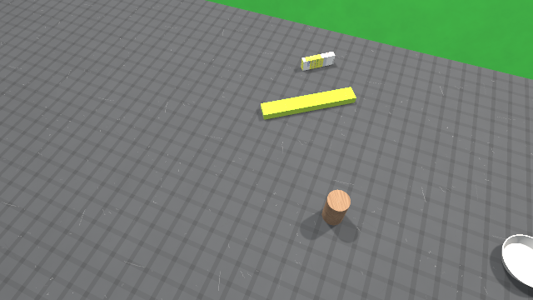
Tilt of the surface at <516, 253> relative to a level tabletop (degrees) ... 0
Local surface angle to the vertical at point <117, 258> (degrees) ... 90
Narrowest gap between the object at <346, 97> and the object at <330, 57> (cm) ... 7.0
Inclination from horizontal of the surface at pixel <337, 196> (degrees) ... 0
